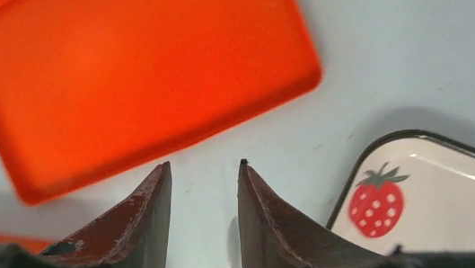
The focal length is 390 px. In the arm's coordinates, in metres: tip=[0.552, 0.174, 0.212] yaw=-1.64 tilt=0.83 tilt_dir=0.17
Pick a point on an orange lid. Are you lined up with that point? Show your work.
Orange lid: pixel (139, 46)
Going straight down, the gripper lands at: (261, 126)
Error right in the picture ≈ -0.110 m
Error up in the picture ≈ 0.071 m
Picture right, in the arm's axes = (cos(yaw), sin(yaw)) = (cos(-1.64), sin(-1.64)) = (-0.069, -0.998)
Picture up, in the arm's axes = (-sin(yaw), cos(yaw)) = (0.998, -0.069)
Move = error right * picture right + error up * picture up = -0.110 * (-0.069, -0.998) + 0.071 * (0.998, -0.069) = (0.078, 0.105) m
Target = tip + move = (0.552, 0.174) + (0.078, 0.105) = (0.630, 0.279) m
Distance to move = sqrt(0.078^2 + 0.105^2) = 0.131 m
Lined up (within 0.02 m)? 0.131 >= 0.02, so no
